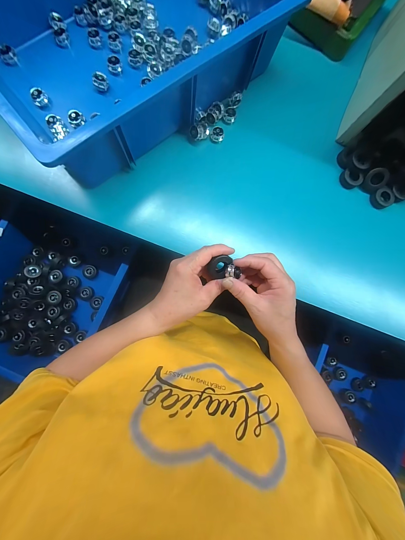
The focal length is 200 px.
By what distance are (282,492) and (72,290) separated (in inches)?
22.99

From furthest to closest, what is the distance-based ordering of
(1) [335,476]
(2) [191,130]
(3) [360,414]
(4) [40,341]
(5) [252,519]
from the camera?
(3) [360,414] → (4) [40,341] → (2) [191,130] → (1) [335,476] → (5) [252,519]

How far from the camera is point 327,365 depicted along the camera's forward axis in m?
0.602

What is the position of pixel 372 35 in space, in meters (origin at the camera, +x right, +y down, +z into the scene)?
(0.373, -0.515, 0.439)

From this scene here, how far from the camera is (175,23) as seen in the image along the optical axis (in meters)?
0.367

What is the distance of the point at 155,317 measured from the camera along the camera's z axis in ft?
0.863

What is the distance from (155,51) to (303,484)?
2.010 feet

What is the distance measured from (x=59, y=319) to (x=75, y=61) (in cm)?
55.0

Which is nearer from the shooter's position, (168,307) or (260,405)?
(260,405)

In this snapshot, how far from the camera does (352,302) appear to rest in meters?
0.634

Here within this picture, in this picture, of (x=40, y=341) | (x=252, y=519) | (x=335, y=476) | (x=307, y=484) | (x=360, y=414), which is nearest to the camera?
(x=252, y=519)

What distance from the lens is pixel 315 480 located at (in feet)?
0.563

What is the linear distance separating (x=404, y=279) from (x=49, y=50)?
3.141 ft

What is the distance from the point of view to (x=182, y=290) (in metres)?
0.254

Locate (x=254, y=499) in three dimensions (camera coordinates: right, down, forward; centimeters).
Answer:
(3.8, 16.7, 14.5)

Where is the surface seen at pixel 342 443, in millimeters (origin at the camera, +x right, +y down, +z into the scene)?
(188, 233, 269)

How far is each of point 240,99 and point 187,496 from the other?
20.84 inches

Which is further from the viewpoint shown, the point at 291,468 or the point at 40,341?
the point at 40,341

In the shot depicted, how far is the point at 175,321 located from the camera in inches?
10.27

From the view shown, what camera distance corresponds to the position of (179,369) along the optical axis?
0.222 meters

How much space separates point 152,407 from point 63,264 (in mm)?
512

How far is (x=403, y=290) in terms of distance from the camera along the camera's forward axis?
0.564 m

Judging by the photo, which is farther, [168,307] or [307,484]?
[168,307]
